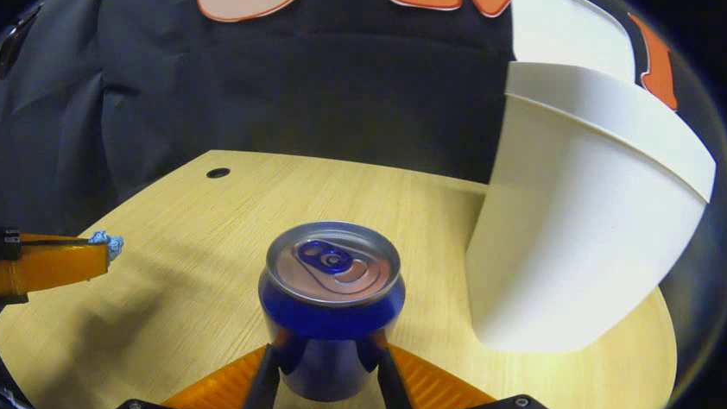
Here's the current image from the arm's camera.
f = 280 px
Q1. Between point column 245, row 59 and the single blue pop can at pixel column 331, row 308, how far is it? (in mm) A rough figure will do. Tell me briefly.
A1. Around 588 mm, point to point.

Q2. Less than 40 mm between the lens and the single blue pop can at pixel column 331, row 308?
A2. Nope

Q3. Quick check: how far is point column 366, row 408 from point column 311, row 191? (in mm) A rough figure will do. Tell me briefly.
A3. My estimate is 321 mm.

